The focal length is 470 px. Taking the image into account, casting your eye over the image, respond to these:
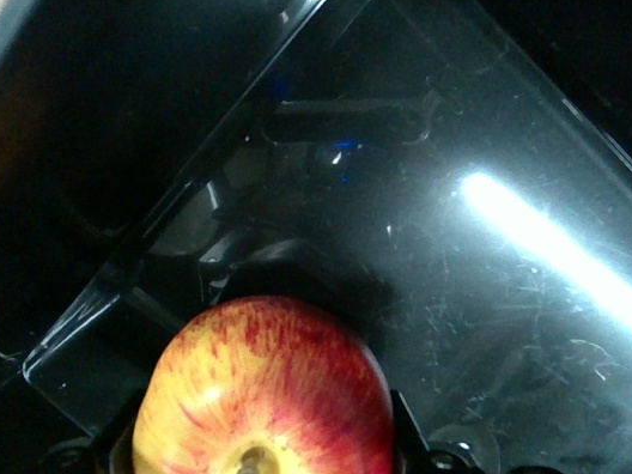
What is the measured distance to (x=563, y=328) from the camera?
0.165 metres

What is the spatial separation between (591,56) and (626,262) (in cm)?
7.0

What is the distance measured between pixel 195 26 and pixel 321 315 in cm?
8.2

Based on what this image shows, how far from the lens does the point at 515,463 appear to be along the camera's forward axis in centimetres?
17.9

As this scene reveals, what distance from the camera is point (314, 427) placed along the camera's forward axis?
109 millimetres

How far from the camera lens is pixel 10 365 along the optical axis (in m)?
0.182

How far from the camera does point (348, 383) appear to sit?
115 millimetres

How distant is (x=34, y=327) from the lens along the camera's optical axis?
0.576 ft

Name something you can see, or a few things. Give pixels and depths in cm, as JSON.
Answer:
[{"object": "apple", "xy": [265, 432], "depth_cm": 10.9}]

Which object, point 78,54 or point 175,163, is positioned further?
point 175,163

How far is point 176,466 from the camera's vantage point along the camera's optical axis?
0.108 metres

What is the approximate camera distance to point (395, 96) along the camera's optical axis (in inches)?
5.98

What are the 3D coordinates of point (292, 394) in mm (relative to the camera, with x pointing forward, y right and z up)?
(109, -6, -38)

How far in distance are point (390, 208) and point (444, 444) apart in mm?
95

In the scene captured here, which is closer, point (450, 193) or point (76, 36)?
point (76, 36)

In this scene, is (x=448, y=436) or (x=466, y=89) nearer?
(x=466, y=89)

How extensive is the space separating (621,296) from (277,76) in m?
0.138

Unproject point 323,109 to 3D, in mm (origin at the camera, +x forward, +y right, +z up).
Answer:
(155, 2, 42)
